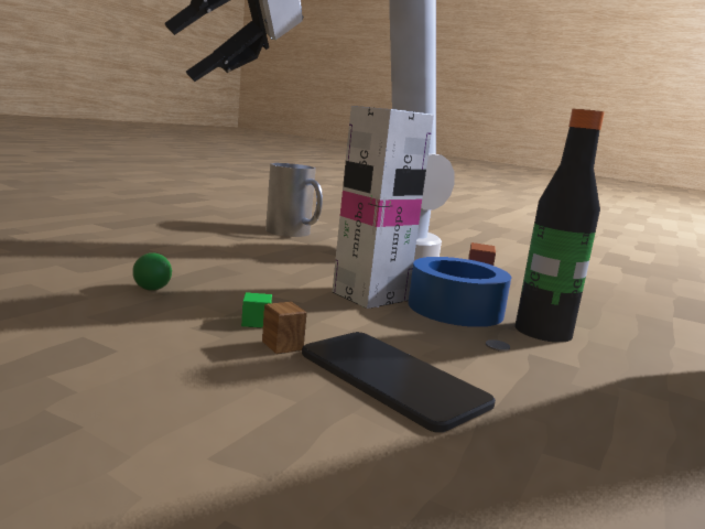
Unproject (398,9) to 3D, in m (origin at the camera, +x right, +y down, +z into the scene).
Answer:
(0.061, -0.338, 0.761)

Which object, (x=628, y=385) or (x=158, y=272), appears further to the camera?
(x=158, y=272)

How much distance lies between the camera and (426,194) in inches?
32.48

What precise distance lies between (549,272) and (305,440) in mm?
326

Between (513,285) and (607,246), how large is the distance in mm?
488

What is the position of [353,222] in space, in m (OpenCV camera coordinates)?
(0.001, -0.047, 0.632)

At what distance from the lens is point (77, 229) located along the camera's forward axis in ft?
2.732

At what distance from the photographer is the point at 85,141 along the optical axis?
2.150 m

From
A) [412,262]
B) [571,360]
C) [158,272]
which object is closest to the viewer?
[571,360]

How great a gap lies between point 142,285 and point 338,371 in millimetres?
259

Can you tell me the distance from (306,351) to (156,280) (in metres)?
0.206

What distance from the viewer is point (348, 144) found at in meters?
0.626

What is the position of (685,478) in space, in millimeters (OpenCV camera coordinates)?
(214, 138, 370)

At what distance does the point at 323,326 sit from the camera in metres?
0.562

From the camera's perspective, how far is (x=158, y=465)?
32.5 centimetres

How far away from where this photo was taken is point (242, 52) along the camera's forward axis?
71.6 centimetres

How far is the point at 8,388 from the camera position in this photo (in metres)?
0.388

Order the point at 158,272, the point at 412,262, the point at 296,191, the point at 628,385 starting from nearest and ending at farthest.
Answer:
the point at 628,385 < the point at 158,272 < the point at 412,262 < the point at 296,191

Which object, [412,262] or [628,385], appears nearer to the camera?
[628,385]

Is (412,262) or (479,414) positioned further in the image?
(412,262)

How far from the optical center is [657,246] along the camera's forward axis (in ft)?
4.051

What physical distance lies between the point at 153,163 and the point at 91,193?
609 mm

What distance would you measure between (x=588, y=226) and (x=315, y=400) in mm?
326
